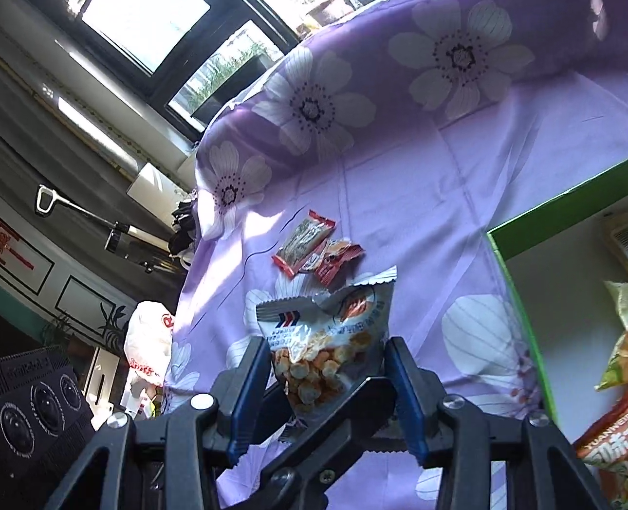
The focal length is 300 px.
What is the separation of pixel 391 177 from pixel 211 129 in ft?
1.653

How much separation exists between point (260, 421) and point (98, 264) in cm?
236.8

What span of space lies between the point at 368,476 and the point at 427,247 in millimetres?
217

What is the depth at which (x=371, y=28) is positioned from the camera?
0.404 metres

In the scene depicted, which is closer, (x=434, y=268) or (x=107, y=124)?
(x=434, y=268)

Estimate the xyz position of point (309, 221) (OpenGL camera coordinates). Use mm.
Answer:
(-6, 49, -437)

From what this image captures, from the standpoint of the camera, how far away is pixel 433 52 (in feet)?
1.278

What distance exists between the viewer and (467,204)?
275 mm

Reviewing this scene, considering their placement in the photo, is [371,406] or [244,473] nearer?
[371,406]

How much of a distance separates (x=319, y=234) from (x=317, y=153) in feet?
0.806

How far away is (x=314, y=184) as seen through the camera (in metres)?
0.519

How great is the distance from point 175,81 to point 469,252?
4.544 feet

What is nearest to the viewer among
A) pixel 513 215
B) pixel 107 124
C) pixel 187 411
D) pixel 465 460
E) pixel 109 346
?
pixel 465 460

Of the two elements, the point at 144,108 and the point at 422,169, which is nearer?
the point at 422,169

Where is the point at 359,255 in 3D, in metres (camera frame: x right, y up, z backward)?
(0.051, -0.001, -0.340)

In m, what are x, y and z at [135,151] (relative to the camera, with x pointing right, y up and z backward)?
(-0.872, 0.512, -1.203)

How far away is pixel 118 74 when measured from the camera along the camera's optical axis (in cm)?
100.4

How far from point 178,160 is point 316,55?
1058 millimetres

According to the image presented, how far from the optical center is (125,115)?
1.085 meters

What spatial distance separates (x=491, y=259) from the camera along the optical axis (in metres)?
0.225

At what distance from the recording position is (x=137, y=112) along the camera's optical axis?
1.090 metres

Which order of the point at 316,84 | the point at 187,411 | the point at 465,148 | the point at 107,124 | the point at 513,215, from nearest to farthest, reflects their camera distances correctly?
the point at 187,411 < the point at 513,215 < the point at 465,148 < the point at 316,84 < the point at 107,124

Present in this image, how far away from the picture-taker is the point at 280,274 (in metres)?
0.425
